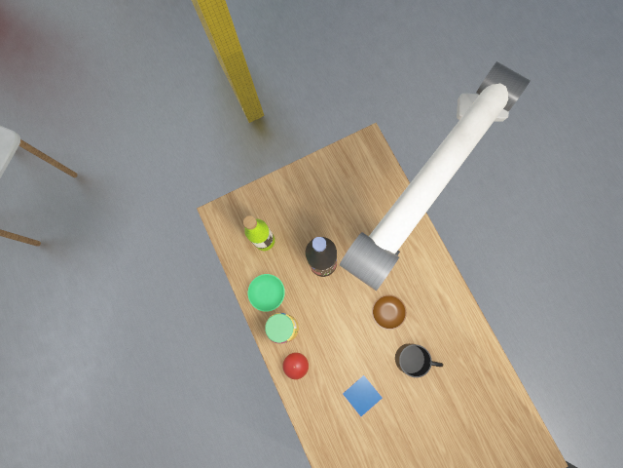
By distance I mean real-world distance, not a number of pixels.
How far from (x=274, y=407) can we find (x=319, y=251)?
130.6 centimetres

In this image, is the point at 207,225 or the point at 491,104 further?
the point at 207,225

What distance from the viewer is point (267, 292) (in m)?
1.284

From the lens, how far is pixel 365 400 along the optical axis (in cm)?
121.4

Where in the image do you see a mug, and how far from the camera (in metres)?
(415, 360), 1.227 metres

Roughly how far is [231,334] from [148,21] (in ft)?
5.647

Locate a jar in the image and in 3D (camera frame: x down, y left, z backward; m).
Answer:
(281, 328), at (0.229, 0.072, -1.135)

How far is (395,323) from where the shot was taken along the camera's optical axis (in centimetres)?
124.4

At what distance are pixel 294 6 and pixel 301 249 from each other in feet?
5.624

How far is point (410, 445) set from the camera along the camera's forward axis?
3.903 ft

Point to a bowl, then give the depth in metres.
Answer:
(388, 312), 1.256 metres

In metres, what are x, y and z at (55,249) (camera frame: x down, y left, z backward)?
(0.074, 1.250, -2.275)

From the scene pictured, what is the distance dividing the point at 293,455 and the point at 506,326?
1.104 m

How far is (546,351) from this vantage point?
205.7 centimetres

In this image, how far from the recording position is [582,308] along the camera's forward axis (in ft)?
6.843

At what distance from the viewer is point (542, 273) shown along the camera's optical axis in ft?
6.976

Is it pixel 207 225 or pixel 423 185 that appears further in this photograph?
pixel 207 225

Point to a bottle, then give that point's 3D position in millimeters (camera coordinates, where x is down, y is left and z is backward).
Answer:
(321,256), at (52, -23, -1066)

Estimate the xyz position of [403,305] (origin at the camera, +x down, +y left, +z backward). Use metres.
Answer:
(0.191, -0.245, -1.240)

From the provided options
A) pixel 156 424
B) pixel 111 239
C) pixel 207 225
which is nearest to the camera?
pixel 207 225

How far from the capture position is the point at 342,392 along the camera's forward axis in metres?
1.224
